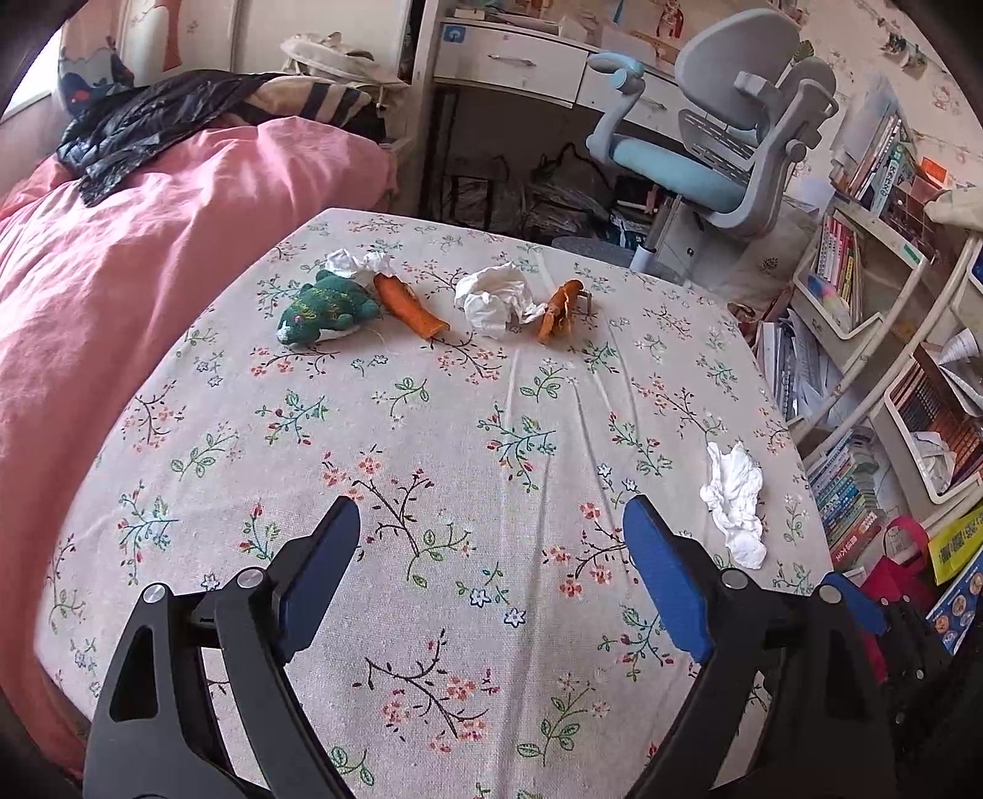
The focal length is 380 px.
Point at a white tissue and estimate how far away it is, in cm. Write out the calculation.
Position in the image: (493, 295)
Edges: (482, 269), (509, 323)
Apparent size = sqrt((509 - 482)^2 + (323 - 269)^2) = 60 px
Actual size ≈ 4.3 cm
Distance from the camera = focal length * actual size / apparent size = 380 * 4.3 / 60 = 27.2 cm
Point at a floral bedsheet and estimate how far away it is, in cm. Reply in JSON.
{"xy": [493, 650], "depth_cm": 13.4}
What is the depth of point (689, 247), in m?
0.991
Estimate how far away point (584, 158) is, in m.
1.333
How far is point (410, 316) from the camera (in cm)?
25.0
